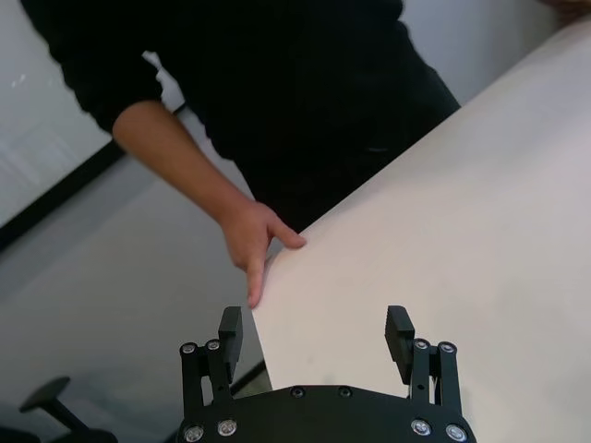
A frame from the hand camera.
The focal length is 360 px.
Along the viewing direction, how far away is point (513, 315)?
9.4in
Work out how far point (189, 235) is from the camera's viewpoint.
50.5in
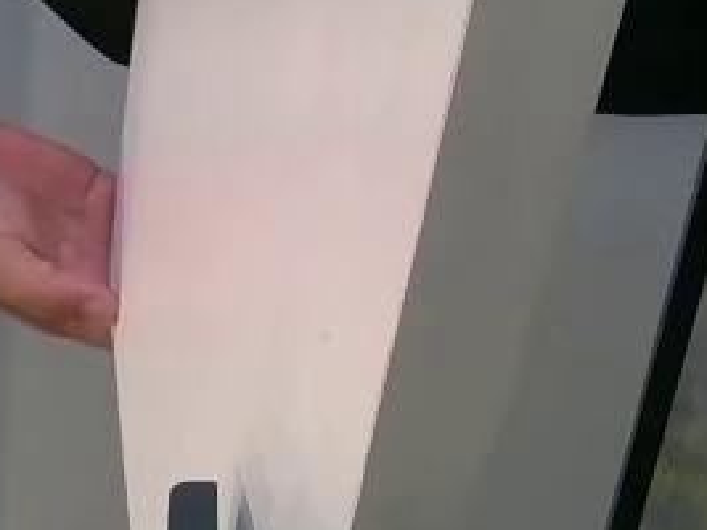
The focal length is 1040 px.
Along the viewing direction, how far away is point (112, 473)?
51.4in
Work out how far point (679, 473) is from the camera's viewpoint.
56.4in
